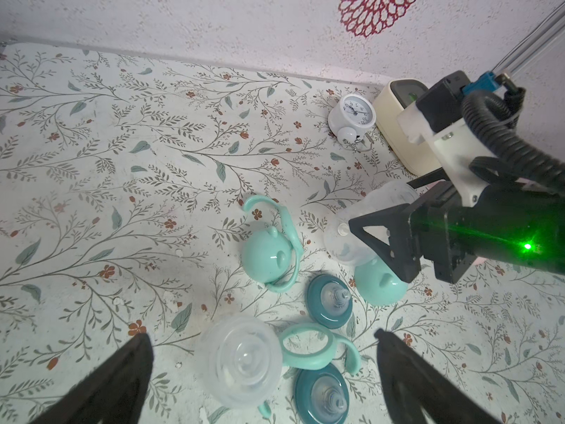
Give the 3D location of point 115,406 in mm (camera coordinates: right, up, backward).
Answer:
(-53, -58, -73)

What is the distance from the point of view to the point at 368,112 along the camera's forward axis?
0.486 metres

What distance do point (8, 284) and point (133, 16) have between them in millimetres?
439

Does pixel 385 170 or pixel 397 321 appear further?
pixel 385 170

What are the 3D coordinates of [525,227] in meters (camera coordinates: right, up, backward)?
(0.163, -0.010, -0.168)

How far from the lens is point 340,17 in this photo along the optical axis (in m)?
0.492

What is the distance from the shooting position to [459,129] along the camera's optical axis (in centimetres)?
18.4

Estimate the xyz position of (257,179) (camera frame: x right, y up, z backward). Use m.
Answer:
(-0.043, 0.051, -0.391)

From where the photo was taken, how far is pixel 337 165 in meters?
0.452

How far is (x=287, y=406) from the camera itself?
27.7 centimetres

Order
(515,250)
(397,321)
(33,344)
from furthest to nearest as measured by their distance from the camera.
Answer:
(397,321) → (33,344) → (515,250)

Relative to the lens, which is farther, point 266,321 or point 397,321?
point 397,321

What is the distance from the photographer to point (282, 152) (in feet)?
1.406

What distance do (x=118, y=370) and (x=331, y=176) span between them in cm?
40.4

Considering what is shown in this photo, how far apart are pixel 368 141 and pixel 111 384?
0.525m

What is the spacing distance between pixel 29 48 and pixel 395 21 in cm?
69.7

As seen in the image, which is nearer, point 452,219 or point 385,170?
point 452,219

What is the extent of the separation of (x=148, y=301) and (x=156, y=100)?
0.314 meters

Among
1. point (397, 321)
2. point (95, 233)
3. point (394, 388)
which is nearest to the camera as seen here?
point (394, 388)

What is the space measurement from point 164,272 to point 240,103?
0.318m

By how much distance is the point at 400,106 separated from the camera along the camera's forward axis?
1.612 ft

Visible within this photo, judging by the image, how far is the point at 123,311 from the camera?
0.267m

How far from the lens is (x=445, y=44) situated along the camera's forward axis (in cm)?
59.1
